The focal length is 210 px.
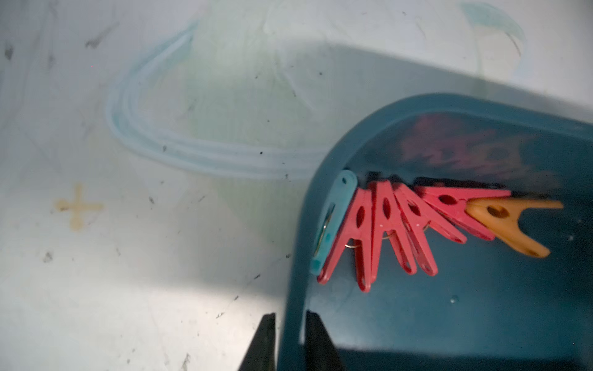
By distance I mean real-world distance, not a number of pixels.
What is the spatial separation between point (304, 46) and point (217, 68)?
0.056 m

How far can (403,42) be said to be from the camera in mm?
138

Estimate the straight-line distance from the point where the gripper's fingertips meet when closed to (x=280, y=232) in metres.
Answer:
0.045

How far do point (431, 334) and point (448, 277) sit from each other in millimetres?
37

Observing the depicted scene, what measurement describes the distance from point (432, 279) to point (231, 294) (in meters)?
0.130

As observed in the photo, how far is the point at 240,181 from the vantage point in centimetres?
12.7

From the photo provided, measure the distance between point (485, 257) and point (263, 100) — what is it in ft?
0.580

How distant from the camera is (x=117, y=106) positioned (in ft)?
0.390

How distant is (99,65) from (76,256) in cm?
10.2

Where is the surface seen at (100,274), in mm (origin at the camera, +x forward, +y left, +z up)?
(118, 109, -42)

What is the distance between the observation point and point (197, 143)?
0.406ft

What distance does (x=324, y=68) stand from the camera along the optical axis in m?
0.132

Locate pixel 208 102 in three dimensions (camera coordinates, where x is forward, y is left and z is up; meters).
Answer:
(0.124, 0.049, 0.053)

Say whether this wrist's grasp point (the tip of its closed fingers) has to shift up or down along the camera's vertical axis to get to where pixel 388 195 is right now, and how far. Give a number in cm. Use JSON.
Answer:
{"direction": "up", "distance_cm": 5.1}

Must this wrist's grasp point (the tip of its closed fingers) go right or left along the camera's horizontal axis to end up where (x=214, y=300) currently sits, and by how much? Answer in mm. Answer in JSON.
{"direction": "left", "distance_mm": 46}

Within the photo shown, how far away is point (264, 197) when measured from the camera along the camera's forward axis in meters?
0.128

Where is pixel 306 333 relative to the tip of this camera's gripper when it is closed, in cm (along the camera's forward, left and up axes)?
(-1.6, -0.6, 0.1)

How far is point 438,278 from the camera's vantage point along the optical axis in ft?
0.449

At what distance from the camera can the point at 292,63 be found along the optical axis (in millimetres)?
130

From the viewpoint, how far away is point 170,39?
0.400ft

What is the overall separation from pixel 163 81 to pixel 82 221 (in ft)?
0.286

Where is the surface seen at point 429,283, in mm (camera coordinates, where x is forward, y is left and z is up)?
(136, -91, -53)
